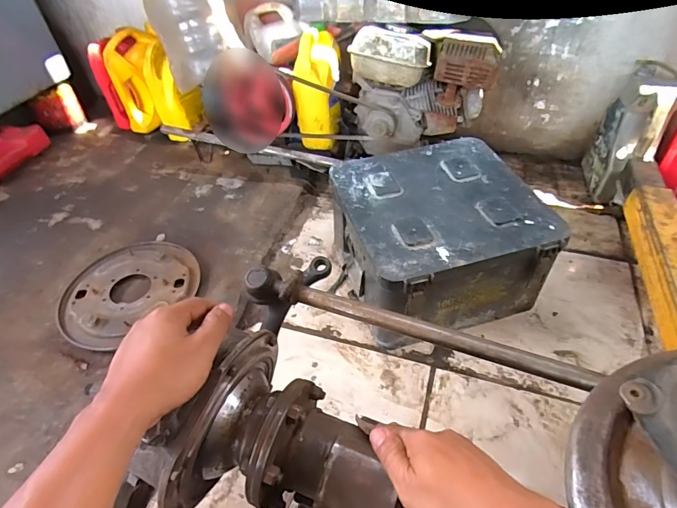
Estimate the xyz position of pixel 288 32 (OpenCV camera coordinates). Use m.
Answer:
(-0.136, -0.601, 1.104)

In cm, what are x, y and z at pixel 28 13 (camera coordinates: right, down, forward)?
(-81.7, -63.4, 107.1)

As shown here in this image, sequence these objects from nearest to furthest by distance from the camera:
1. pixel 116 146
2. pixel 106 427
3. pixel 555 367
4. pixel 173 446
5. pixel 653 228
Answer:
pixel 106 427
pixel 173 446
pixel 555 367
pixel 653 228
pixel 116 146

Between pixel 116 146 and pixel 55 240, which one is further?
pixel 116 146

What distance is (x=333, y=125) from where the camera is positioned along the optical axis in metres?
1.071

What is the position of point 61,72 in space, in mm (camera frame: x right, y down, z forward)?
(-827, -541, 1216)

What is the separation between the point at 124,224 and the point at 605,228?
4.058 ft

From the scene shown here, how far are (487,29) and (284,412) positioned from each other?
0.948 metres

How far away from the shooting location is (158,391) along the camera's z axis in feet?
0.994

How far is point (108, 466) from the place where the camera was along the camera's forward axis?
0.869 feet

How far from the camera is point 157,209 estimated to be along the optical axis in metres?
1.110

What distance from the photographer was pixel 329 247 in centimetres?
103.3

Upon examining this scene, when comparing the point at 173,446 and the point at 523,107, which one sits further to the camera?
the point at 523,107

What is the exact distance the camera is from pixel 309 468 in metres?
0.378

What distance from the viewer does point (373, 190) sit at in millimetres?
830

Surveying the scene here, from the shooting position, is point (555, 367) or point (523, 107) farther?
point (523, 107)

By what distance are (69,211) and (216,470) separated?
39.16 inches

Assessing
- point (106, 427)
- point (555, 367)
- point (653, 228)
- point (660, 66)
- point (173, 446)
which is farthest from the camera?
point (660, 66)

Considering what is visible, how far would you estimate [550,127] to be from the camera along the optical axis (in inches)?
45.00

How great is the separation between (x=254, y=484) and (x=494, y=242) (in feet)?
1.814

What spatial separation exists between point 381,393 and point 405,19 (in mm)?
836

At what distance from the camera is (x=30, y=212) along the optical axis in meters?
1.094

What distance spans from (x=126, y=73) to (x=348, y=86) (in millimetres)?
651
